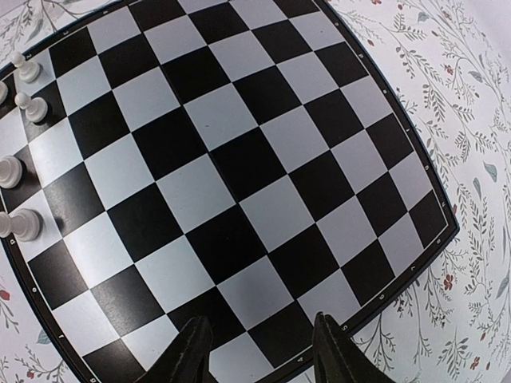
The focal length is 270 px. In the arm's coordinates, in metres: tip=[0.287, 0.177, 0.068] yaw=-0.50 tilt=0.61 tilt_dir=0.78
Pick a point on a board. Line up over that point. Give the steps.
Board: pixel (229, 169)
Going straight down, the gripper lands at: (243, 299)
Offset right in the image ~ -0.007 m
Offset up in the image ~ 0.069 m
Image right, in the arm's axes = (cos(yaw), sin(yaw)) = (cos(-0.50), sin(-0.50)) = (0.878, -0.479)
Image up, in the arm's axes = (-sin(yaw), cos(yaw)) = (0.479, 0.878)
Move = offset right * image right + offset up * image up = -0.007 * (0.878, -0.479) + 0.069 * (0.479, 0.878) = (0.027, 0.064) m
Target = tip + move = (0.287, 0.177) + (0.027, 0.064) = (0.314, 0.241) m
Distance to move = sqrt(0.027**2 + 0.064**2) = 0.069 m
Already lined up (within 0.02 m)? 0.069 >= 0.02, so no
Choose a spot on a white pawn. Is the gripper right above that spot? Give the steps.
White pawn: pixel (36, 108)
Going straight down, the gripper lands at: (243, 299)
Offset right in the image ~ -0.126 m
Offset up in the image ~ 0.106 m
Image right, in the arm's axes = (cos(yaw), sin(yaw)) = (cos(-0.50), sin(-0.50)) = (0.878, -0.479)
Image up, in the arm's axes = (-sin(yaw), cos(yaw)) = (0.479, 0.878)
Move = offset right * image right + offset up * image up = -0.126 * (0.878, -0.479) + 0.106 * (0.479, 0.878) = (-0.060, 0.153) m
Target = tip + move = (0.287, 0.177) + (-0.060, 0.153) = (0.227, 0.330) m
Distance to move = sqrt((-0.060)**2 + 0.153**2) = 0.164 m
Lined up (within 0.02 m)? 0.164 >= 0.02, so no
